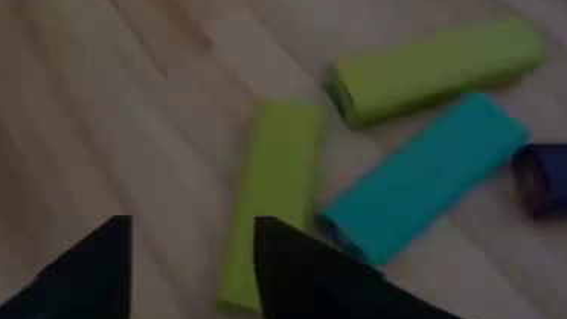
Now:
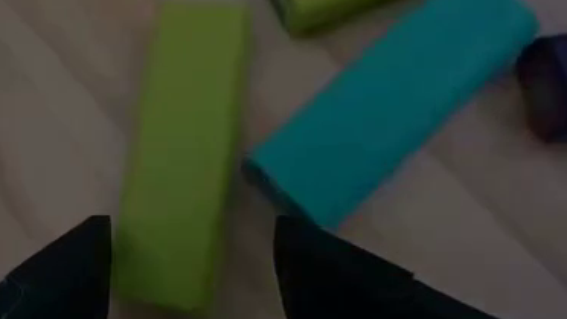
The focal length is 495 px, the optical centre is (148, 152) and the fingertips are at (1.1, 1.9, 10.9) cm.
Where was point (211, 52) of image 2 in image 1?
[296, 137]
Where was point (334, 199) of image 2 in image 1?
[383, 246]
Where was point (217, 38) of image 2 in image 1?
[300, 127]
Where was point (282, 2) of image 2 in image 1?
[345, 104]
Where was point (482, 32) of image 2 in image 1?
[487, 138]
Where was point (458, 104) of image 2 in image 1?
[470, 186]
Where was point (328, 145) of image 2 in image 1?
[380, 208]
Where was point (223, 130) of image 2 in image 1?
[305, 193]
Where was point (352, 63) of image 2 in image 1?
[395, 152]
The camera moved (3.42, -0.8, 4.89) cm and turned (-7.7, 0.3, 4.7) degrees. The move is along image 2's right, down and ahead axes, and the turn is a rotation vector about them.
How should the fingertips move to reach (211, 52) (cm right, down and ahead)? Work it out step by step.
Same point in image 1: (296, 137)
Lens distortion: small
With the camera's turn undone = (296, 137) rotated by (7.7, -0.3, -4.7) degrees = (291, 58)
Shift in x = 291 - 211 = 80 px
Pixels from centre = 291 - 148 = 143 px
Depth = (focal length * move right - pixels from centre * move ahead) / shift = (495 * 3.42 - 143 * 4.89) / 80 = (1692.9 - 699.27) / 80 = 993.63 / 80 = 12.4 cm
Right of the camera = (x - centre x) * depth / focal length = (211 - 148) * 12.4 / 495 = 1.6 cm
Down from the camera = (y - centre y) * depth / focal length = (52 - 152) * 12.4 / 495 = -2.5 cm
From the fingertips = (right, down, depth) - fingertips = (1.6, -2.5, 12.4) - (1.1, 1.9, 10.9) = (0.5, -4.4, 1.5) cm
Between the fingers? no
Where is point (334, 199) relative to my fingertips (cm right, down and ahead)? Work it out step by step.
Same point in image 1: (383, 246)
Lens distortion: small
With the camera's turn undone = (383, 246) rotated by (7.7, -0.3, -4.7) degrees = (381, 159)
Shift in x = 381 - 334 = 47 px
Pixels from centre = 381 - 148 = 233 px
Depth = (focal length * move right - pixels from centre * move ahead) / shift = (495 * 3.42 - 233 * 4.89) / 47 = (1692.9 - 1139.37) / 47 = 553.53 / 47 = 11.8 cm
Right of the camera = (x - centre x) * depth / focal length = (334 - 148) * 11.8 / 495 = 4.4 cm
Down from the camera = (y - centre y) * depth / focal length = (199 - 152) * 11.8 / 495 = 1.1 cm
From the fingertips = (right, down, depth) - fingertips = (4.4, 1.1, 11.8) - (1.1, 1.9, 10.9) = (3.3, -0.8, 0.9) cm
Between the fingers? maybe
